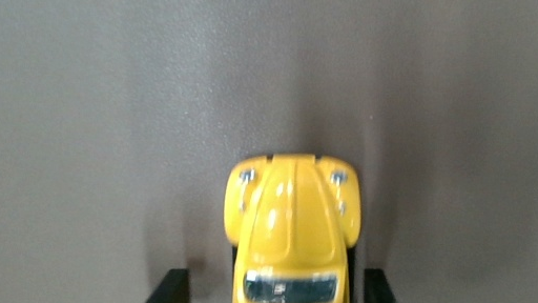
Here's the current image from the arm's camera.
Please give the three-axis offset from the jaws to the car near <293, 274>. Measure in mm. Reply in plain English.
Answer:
It's 8 mm right, 22 mm up and 39 mm back.
